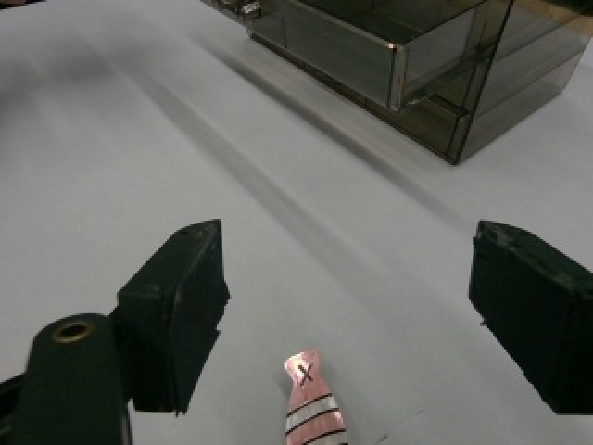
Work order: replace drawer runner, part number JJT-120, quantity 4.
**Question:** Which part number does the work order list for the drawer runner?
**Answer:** The part number listed is JJT-120.

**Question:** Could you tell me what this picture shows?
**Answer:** Two dark gripper fingers reach over a pale surface, with a pink and silver striped object between them and a see-through smoky container behind.

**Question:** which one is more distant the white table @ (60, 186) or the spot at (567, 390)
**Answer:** the white table @ (60, 186)

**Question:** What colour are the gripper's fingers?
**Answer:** They are a very dark, nearly black colour.

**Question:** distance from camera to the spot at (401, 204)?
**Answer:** roughly 229 millimetres

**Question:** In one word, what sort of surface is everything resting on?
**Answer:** Table

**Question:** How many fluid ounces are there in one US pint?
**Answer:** There are 16 US fluid ounces in one US pint.

